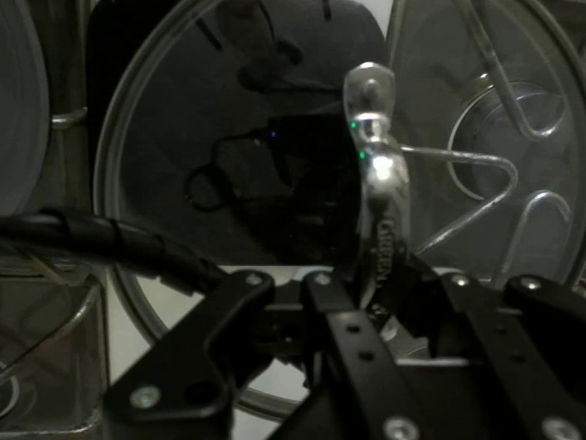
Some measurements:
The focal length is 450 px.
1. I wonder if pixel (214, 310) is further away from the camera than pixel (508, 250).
no
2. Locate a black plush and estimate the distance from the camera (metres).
not in view
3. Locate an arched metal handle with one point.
(383, 183)
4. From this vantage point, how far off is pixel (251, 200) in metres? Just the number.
0.296
